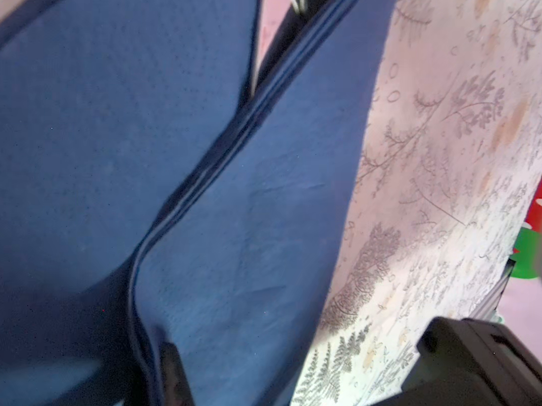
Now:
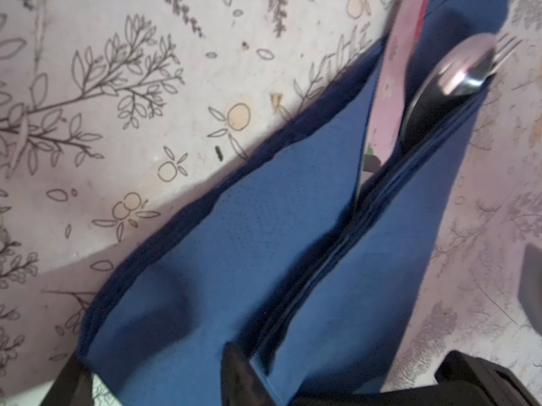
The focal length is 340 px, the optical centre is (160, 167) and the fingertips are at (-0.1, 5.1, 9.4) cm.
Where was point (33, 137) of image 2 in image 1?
out of view
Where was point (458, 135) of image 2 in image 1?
out of view
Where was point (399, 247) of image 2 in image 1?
[304, 174]
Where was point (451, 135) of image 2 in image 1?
out of view
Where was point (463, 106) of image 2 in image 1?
out of view
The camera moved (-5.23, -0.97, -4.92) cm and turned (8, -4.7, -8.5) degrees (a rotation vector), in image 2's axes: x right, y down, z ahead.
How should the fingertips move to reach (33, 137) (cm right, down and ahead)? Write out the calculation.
In image 1: out of view, so can't triangulate
Depth ≈ 7.8 cm
Right of the camera = (x − centre x) × depth / focal length = (33 − 160) × 7.8 / 340 = -2.9 cm
Down from the camera = (y − centre y) × depth / focal length = (137 − 167) × 7.8 / 340 = -0.7 cm
Offset = (right, down, depth) − fingertips = (-2.9, -0.7, 7.8) − (-0.1, 5.1, 9.4) = (-2.8, -5.8, -1.6) cm
Between the fingers? no
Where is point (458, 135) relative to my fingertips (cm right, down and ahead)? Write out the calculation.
In image 1: out of view, so can't triangulate
Depth ≈ 14.3 cm
Right of the camera = (x − centre x) × depth / focal length = (458 − 160) × 14.3 / 340 = 12.5 cm
Down from the camera = (y − centre y) × depth / focal length = (135 − 167) × 14.3 / 340 = -1.3 cm
Offset = (right, down, depth) − fingertips = (12.5, -1.3, 14.3) − (-0.1, 5.1, 9.4) = (12.6, -6.4, 4.9) cm
Between the fingers? no
